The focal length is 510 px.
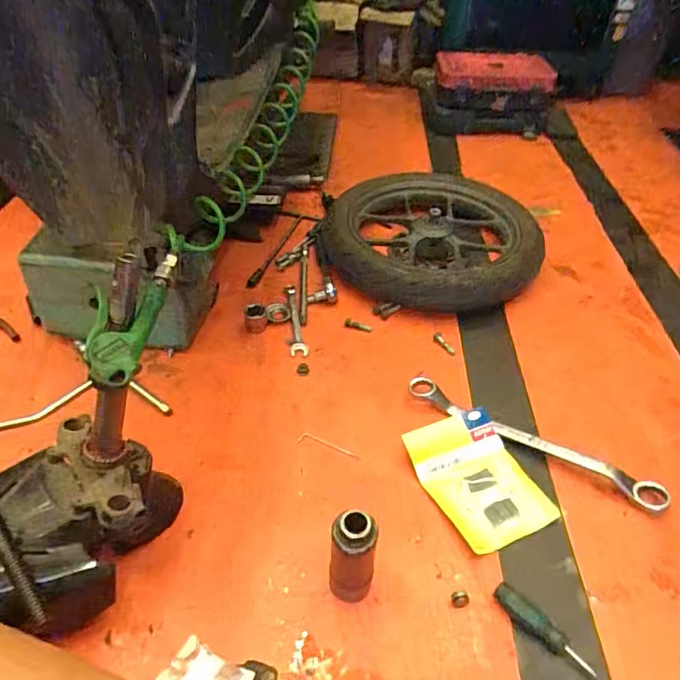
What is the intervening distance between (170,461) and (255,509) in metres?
0.155

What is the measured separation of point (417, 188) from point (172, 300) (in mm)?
686

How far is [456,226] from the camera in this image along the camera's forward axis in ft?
3.847

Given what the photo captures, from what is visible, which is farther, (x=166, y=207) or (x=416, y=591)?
(x=166, y=207)

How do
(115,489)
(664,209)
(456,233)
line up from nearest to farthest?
(115,489) → (456,233) → (664,209)

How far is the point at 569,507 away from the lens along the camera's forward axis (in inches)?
28.49

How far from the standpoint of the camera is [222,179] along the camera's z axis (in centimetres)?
78.7

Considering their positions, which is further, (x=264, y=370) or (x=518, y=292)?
(x=518, y=292)

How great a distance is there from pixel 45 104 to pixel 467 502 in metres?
0.811

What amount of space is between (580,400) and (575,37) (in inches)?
53.95

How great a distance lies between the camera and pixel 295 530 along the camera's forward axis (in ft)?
2.325

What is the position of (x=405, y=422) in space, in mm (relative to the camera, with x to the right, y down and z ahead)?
(105, 131, 813)

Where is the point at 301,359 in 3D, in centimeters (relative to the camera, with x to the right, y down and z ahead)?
(-7.0, 3.6, 92.2)

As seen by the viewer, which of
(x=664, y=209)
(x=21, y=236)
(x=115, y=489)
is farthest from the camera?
(x=664, y=209)

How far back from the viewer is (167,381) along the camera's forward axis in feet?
2.970

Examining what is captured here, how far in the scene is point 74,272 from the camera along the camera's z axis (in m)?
0.856

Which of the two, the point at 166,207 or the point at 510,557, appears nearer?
the point at 510,557

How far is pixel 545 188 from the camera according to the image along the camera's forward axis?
4.897ft

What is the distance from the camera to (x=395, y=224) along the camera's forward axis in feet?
4.012

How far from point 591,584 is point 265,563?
0.420 metres

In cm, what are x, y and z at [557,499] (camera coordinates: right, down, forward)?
(31.3, 22.9, 73.2)

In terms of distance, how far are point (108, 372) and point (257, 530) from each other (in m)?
0.335

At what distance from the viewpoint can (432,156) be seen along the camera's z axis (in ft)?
6.286
